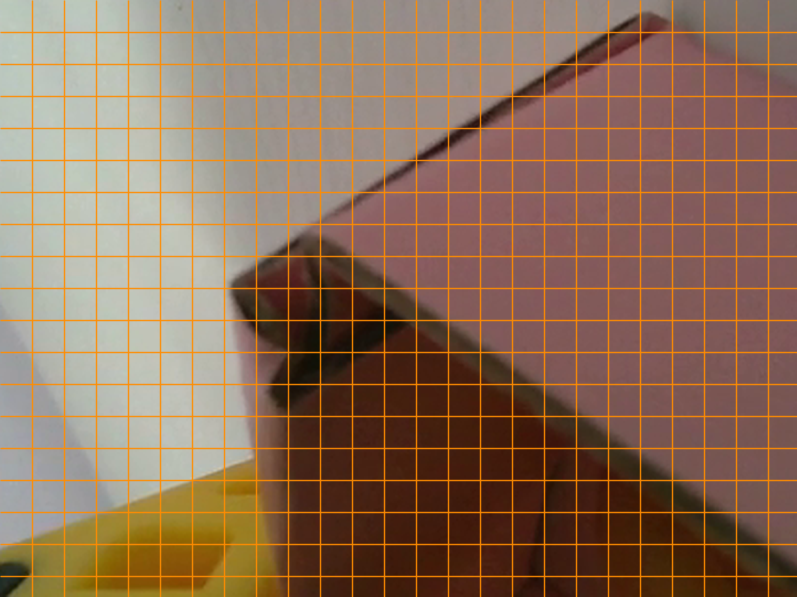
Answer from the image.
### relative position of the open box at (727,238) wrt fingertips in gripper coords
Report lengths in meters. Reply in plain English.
Move 0.018m right, 0.043m up and 0.017m back.

